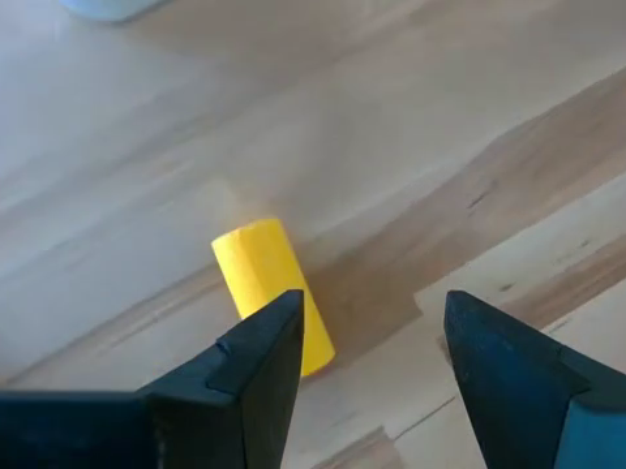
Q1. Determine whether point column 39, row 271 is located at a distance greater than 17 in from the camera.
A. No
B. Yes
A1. A.

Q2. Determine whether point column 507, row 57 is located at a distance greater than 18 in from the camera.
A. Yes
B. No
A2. B.

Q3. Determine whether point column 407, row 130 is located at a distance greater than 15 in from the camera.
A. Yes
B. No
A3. B.

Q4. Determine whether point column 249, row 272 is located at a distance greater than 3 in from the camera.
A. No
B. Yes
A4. B.

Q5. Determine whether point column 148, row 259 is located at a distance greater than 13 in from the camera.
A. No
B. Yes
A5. A.

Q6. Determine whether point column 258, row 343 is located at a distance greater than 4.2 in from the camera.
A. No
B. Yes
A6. A.

